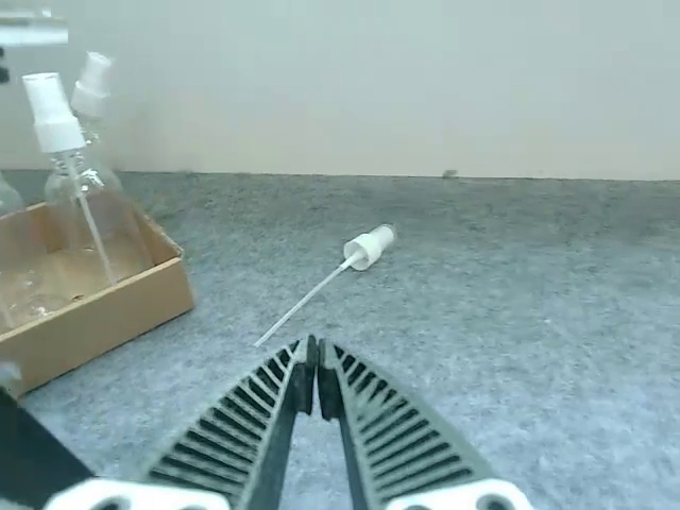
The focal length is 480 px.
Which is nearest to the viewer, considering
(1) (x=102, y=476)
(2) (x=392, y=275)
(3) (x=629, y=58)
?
(1) (x=102, y=476)

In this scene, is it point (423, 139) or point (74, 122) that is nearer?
point (74, 122)

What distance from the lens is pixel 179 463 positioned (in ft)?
0.268

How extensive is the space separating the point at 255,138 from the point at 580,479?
384mm

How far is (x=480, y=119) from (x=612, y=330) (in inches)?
8.56

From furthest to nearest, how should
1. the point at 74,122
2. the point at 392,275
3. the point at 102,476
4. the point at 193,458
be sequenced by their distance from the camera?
the point at 392,275 > the point at 74,122 > the point at 102,476 > the point at 193,458

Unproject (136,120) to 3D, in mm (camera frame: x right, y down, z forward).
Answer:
(-213, -134, 476)

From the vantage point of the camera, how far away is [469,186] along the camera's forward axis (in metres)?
0.434

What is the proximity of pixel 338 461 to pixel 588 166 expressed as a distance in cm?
34.6

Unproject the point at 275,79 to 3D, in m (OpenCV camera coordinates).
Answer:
(-0.068, -0.158, 0.429)

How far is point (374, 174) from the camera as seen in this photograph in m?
0.465

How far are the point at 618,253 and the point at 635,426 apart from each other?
0.150m

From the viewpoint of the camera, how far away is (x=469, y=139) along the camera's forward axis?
1.419 feet

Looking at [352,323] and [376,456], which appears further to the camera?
[352,323]

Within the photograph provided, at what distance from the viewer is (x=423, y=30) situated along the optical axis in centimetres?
38.6

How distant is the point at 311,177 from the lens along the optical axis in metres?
0.469

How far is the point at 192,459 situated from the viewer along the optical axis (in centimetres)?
8.4

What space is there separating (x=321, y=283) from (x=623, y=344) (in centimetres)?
18.4

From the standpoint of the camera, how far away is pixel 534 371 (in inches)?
10.32

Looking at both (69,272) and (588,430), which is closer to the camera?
(588,430)

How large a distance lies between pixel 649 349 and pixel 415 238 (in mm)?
169

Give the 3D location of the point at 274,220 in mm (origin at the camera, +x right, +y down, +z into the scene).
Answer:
(-66, -30, 409)

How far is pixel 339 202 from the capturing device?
0.426 metres
